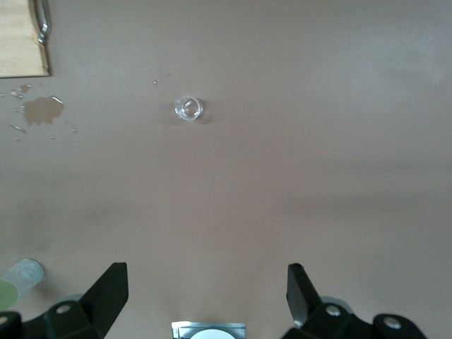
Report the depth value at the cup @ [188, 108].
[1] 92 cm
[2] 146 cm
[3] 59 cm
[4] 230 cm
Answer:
[3] 59 cm
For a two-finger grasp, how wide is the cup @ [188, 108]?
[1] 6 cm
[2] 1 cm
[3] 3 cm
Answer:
[1] 6 cm
